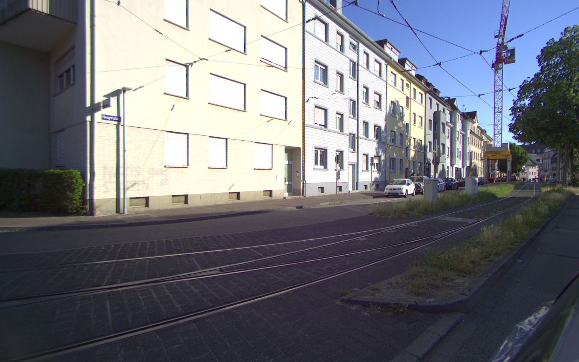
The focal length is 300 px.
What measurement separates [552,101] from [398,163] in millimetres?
16989

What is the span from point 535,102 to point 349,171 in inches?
999

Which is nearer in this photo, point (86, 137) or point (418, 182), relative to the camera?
point (86, 137)

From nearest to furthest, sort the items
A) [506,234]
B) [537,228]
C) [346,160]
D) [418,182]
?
[506,234] < [537,228] < [346,160] < [418,182]

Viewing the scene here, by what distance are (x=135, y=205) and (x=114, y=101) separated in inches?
155

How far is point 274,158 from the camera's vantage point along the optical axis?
713 inches

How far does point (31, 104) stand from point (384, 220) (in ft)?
51.6

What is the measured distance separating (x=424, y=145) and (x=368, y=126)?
700 inches

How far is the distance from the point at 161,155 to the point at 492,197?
22.9m

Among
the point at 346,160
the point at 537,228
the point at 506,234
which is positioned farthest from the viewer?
the point at 346,160

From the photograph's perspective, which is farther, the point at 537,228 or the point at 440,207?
the point at 440,207

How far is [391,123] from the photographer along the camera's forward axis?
32445 millimetres

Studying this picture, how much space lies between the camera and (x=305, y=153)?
20.3 metres

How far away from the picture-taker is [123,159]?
1131 centimetres

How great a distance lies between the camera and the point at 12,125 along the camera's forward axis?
1289 centimetres

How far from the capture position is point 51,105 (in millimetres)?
13582

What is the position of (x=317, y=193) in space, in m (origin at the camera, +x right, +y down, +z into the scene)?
(2.25, 1.08, 21.48)

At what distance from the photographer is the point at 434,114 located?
149ft

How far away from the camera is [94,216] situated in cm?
1055

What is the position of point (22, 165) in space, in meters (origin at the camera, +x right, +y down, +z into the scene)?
(-11.57, -0.50, 13.14)

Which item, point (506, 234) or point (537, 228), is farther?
point (537, 228)

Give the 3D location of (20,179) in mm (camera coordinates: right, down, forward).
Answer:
(-9922, 83, 11206)

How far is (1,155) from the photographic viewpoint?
1263cm
